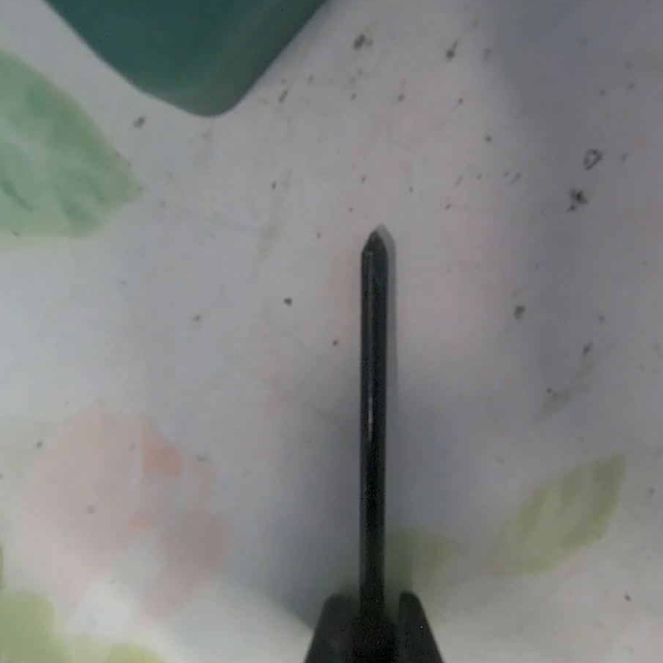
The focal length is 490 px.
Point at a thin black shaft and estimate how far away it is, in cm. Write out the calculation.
Pixel: (374, 254)
Edges: (372, 617), (375, 232)
Apparent size = √((375 − 372)² + (617 − 232)²) = 385 px
True size ≈ 6.7 cm
Depth = focal length × true size / apparent size = 490 × 6.7 / 385 = 8.5 cm
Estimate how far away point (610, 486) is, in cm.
9.5
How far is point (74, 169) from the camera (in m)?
0.076
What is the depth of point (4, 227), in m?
0.077
